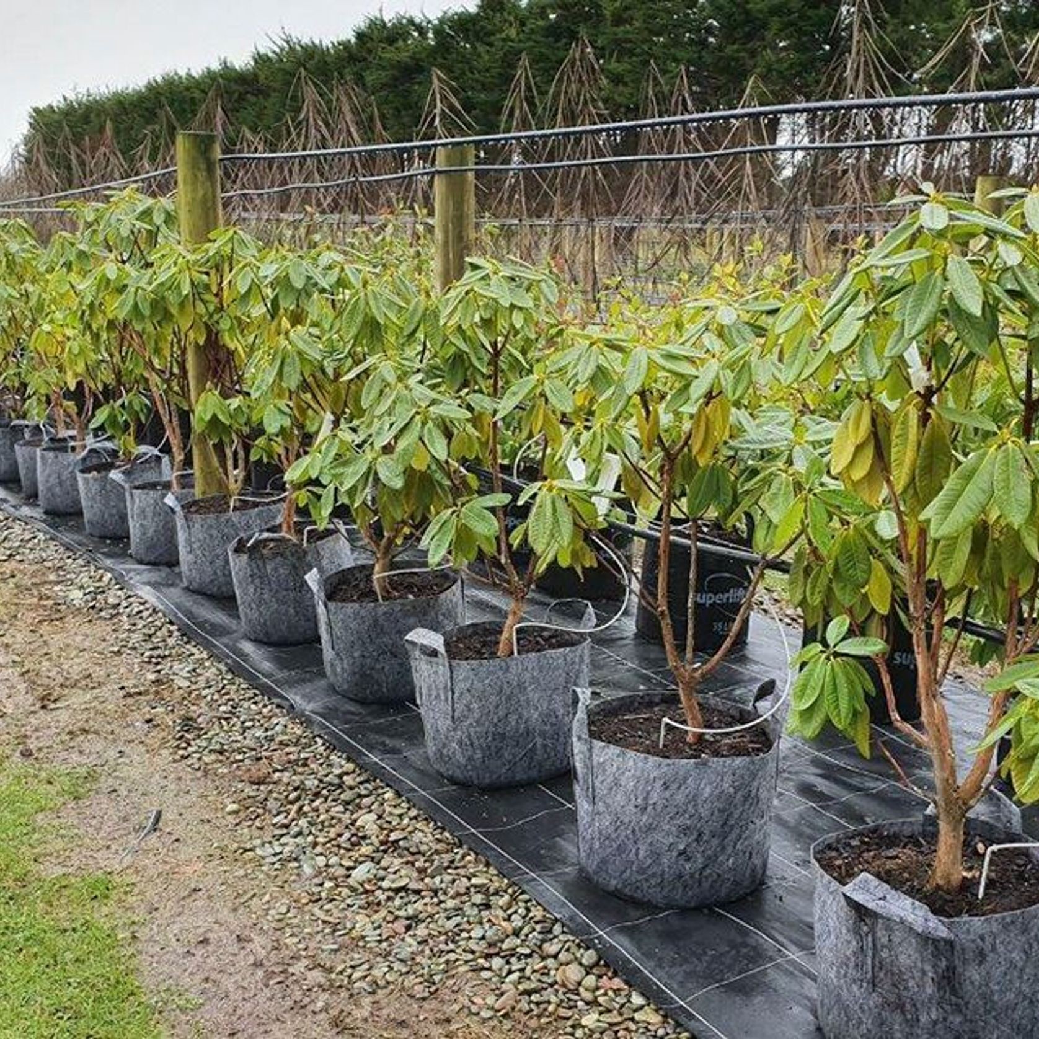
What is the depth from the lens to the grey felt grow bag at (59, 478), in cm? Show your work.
Opposite edges: (56, 439), (59, 516)
Actual size across the view: about 38.9 cm
Size in the image = sqrt((59 - 56)^2 + (516 - 439)^2) = 77 px
Focal length: about 1110 px
Distance = focal length * actual size / size in the image = 1110 * 38.9 / 77 = 560.8 cm
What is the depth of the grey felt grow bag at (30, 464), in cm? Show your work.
Opposite edges: (34, 437), (28, 499)
Actual size across the view: about 33.7 cm
Size in the image = sqrt((34 - 28)^2 + (499 - 437)^2) = 62 px
Distance = focal length * actual size / size in the image = 1110 * 33.7 / 62 = 603.3 cm
